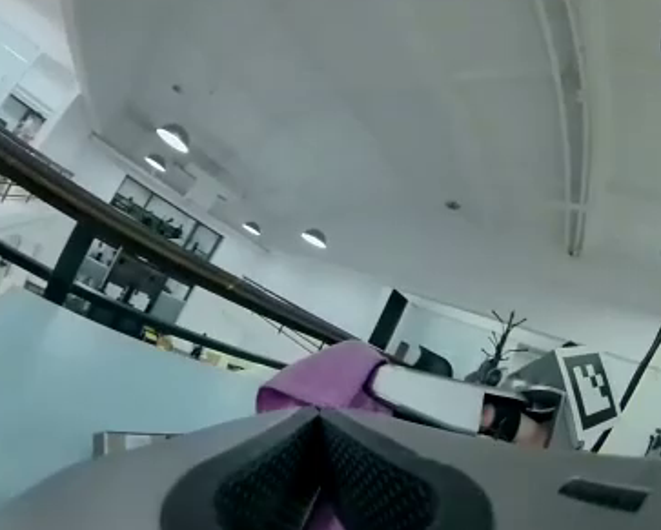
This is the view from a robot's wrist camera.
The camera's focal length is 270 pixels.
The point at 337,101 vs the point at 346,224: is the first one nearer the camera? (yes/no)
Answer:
Yes
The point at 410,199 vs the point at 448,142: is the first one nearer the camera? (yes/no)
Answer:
No
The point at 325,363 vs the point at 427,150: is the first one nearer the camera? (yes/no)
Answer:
Yes
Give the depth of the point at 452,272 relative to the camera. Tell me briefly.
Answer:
Estimated at 444cm.
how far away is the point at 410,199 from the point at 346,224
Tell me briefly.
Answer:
140cm
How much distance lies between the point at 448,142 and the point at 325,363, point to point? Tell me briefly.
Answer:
About 349cm.
